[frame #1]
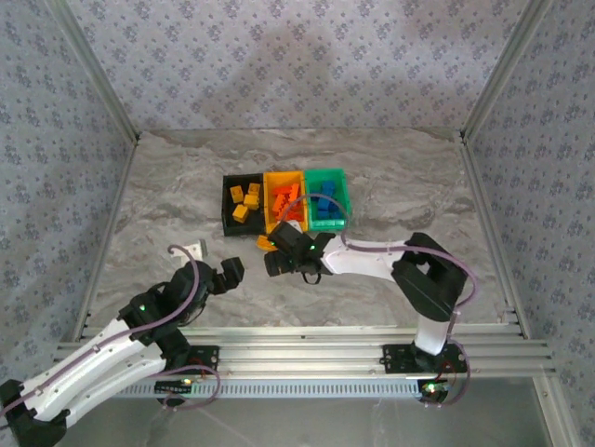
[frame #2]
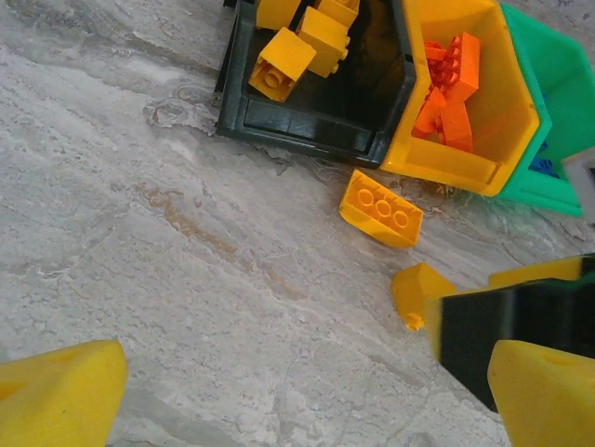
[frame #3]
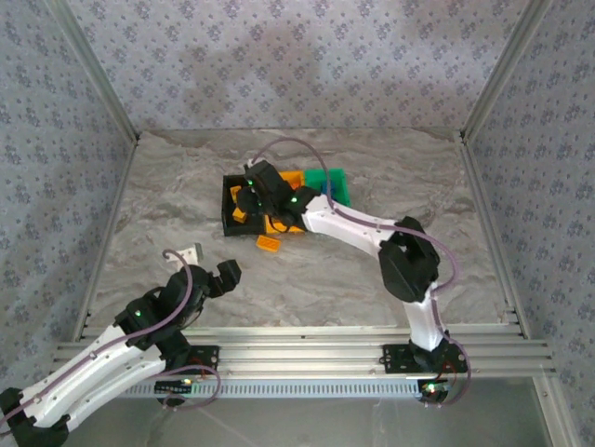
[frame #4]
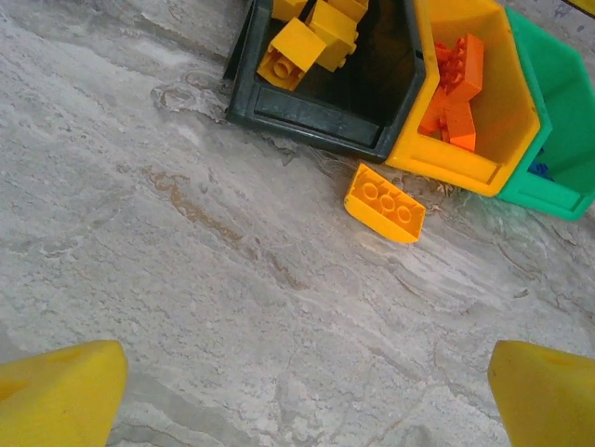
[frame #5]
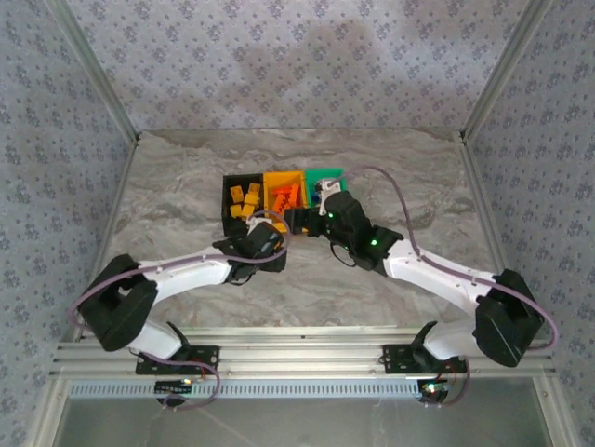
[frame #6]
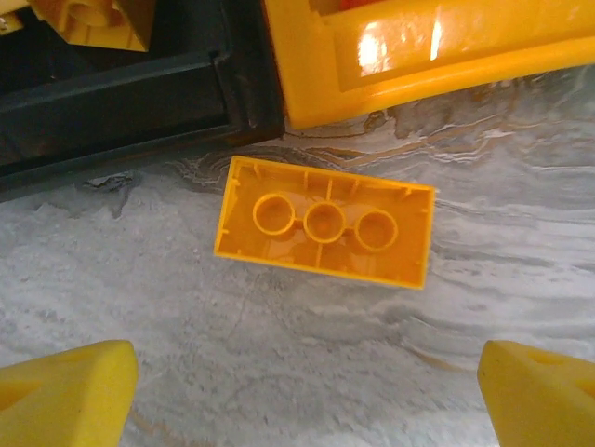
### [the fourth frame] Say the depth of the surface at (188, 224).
Depth: 21.8 cm.

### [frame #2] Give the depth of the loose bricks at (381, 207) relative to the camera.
Close to 27.1 cm.

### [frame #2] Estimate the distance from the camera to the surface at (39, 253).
Somewhere near 18.8 cm.

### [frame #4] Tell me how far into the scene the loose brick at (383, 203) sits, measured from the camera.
About 27.5 cm from the camera.

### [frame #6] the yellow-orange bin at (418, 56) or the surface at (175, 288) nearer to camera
That would be the yellow-orange bin at (418, 56).

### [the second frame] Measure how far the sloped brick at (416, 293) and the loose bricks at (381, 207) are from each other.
That's roughly 6.6 cm.

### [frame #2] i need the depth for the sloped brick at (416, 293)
It's about 24.7 cm away.

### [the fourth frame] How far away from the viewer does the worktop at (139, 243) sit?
Close to 20.2 cm.

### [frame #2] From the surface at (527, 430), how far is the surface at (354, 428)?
That's roughly 16.4 cm.

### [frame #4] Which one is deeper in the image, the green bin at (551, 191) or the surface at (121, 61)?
The farther one is the green bin at (551, 191).

